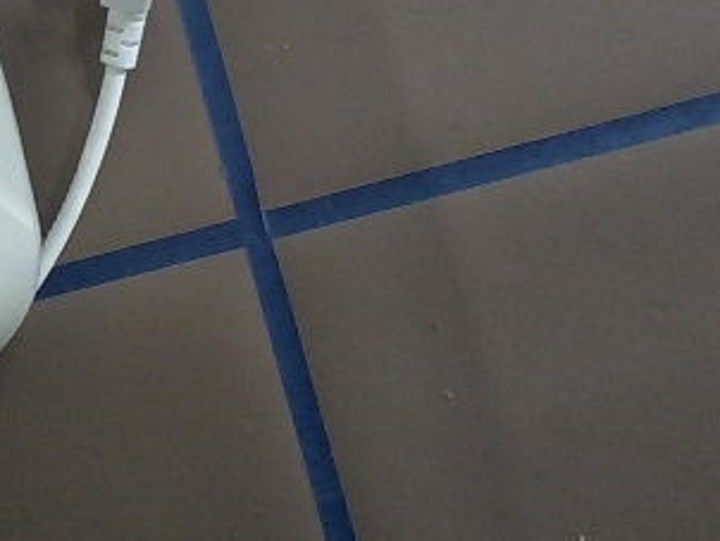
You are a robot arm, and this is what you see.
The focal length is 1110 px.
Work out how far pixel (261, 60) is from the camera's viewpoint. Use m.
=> 0.364 m
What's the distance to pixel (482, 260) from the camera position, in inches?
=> 14.6 in
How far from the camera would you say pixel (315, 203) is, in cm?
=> 36.9 cm
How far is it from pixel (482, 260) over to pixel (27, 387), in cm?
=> 15.9 cm
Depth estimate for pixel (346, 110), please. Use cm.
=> 36.6 cm
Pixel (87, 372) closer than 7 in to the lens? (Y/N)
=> N
